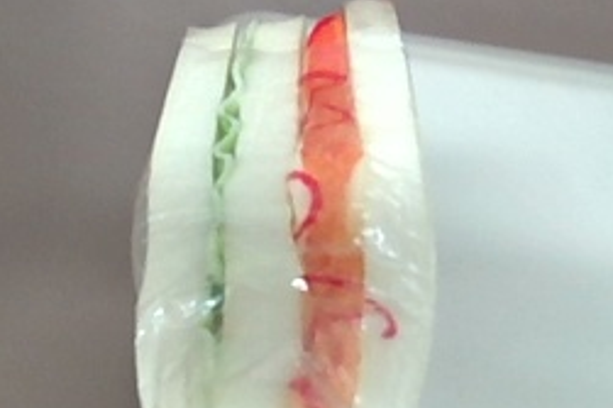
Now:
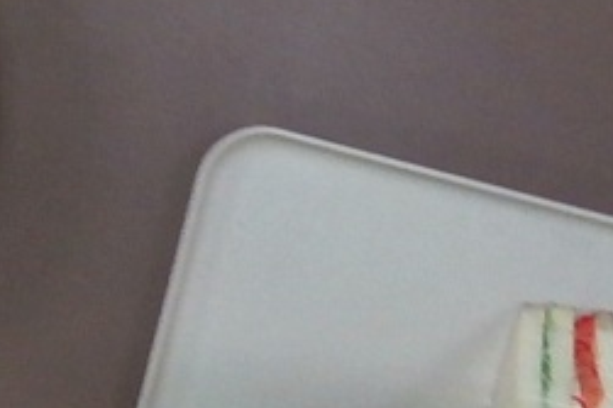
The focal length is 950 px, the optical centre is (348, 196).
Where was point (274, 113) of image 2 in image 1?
[276, 0]
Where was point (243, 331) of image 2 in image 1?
hidden
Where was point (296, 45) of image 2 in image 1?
out of view
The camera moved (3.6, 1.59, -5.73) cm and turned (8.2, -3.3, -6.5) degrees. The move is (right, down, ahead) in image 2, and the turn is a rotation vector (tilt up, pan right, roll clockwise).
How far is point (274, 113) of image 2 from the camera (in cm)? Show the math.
In image 1: (276, 0)
Lens distortion: small
With the camera's turn undone = (276, 0) rotated by (-8.2, 3.3, 6.5) degrees = (346, 135)
Parallax in x = 346 - 274 = 72 px
Pixels from centre = 346 - 348 = -2 px
Depth = (focal length · move right - pixels from centre · move ahead) / parallax = (950 · 3.6 - (-2) · (-5.73)) / 72 = (3420 - 11.46) / 72 = 3408.54 / 72 = 47.3 cm
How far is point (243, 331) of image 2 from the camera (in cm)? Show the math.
In image 1: hidden, so can't triangulate
Depth by eye ≈ 48.2 cm
